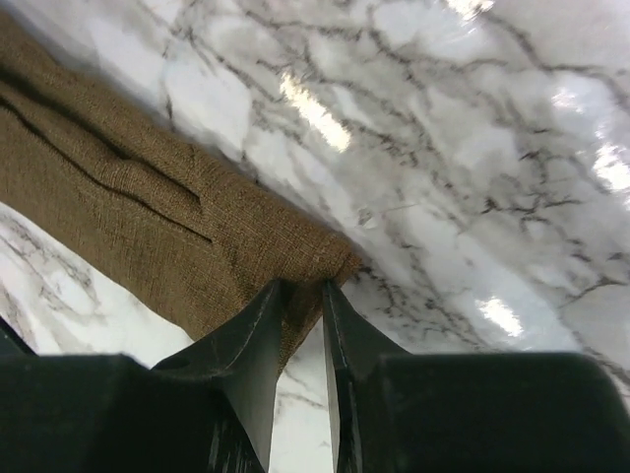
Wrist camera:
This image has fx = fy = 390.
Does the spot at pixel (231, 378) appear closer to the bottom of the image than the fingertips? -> yes
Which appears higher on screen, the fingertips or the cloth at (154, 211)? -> the cloth at (154, 211)
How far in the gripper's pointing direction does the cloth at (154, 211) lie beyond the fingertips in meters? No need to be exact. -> 0.04 metres
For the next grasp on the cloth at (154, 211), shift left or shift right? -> left
